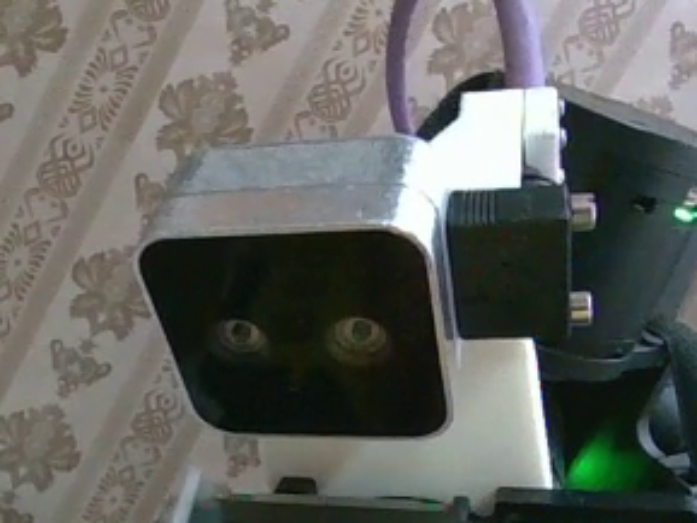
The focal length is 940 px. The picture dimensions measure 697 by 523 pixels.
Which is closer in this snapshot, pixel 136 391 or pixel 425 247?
pixel 425 247

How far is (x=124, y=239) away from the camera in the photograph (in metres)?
0.65

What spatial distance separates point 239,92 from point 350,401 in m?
0.52

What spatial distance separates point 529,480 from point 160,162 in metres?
0.51

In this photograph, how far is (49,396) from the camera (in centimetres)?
66.7

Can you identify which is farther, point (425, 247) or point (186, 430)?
point (186, 430)

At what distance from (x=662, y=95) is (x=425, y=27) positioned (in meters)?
0.18

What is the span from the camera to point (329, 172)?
13.6 cm

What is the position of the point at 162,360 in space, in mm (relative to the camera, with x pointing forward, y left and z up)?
(676, 136, -72)

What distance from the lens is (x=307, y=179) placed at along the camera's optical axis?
0.14 m

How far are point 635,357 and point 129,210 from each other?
471mm

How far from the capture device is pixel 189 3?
63.0 centimetres

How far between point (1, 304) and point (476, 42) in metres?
0.38

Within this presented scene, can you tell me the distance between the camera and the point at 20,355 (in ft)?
2.16

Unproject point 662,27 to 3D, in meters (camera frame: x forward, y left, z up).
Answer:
(0.689, -0.217, 0.163)

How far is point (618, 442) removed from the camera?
10.08 inches

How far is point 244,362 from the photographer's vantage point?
0.478ft

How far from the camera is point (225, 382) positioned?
14.9 centimetres

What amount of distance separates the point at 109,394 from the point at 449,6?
0.36 metres

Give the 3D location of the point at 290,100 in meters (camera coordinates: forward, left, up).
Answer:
(0.655, 0.041, 0.111)

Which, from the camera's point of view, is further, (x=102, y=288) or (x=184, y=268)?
(x=102, y=288)
